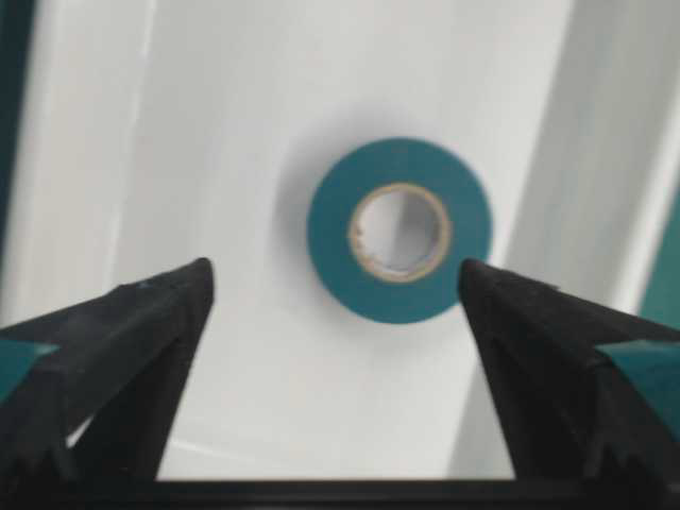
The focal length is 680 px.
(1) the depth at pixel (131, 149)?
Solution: 10.8 in, roughly.
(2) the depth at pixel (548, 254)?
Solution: 10.8 in, roughly.
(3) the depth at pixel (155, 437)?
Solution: 5.1 in, roughly.
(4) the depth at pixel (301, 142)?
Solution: 10.8 in, roughly.
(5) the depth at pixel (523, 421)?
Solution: 5.1 in, roughly.
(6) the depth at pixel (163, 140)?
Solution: 10.9 in, roughly.
